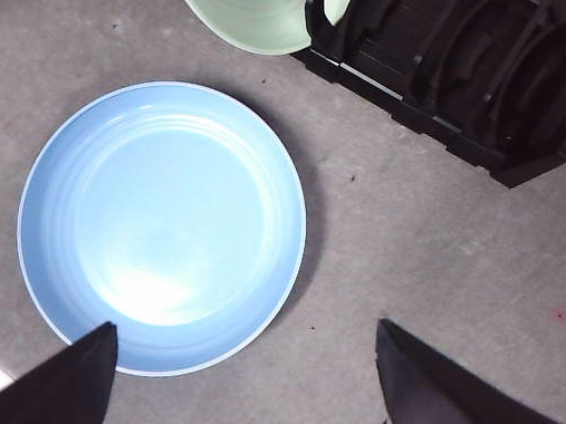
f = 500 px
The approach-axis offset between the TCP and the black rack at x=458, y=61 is 24.4 cm.
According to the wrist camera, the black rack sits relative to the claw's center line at 4.7 cm up.
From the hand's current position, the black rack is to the right.
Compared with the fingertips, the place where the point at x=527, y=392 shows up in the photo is lower.
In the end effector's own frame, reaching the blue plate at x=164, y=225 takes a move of 5.8 cm left, 6.5 cm down and 23.1 cm forward.
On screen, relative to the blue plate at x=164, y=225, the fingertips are lower.
